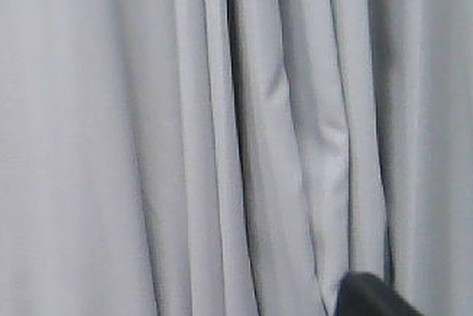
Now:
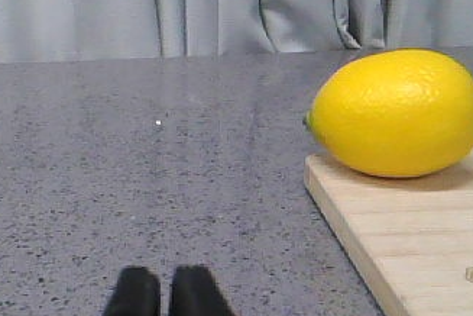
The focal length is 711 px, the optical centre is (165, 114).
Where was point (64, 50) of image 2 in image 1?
out of view
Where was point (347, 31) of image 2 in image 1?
out of view
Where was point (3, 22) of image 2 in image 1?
out of view
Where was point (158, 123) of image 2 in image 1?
out of view
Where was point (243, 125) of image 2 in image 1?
out of view
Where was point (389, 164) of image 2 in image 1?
out of view
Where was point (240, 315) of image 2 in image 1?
out of view
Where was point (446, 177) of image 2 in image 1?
out of view
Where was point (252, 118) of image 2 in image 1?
out of view
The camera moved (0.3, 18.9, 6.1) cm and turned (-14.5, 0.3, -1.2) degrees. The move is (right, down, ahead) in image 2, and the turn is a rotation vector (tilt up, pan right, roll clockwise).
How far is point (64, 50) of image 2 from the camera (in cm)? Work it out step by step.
In image 1: out of view, so can't triangulate
Depth: about 71.5 cm
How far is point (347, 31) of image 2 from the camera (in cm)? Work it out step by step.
In image 1: out of view, so can't triangulate
Depth: about 73.4 cm
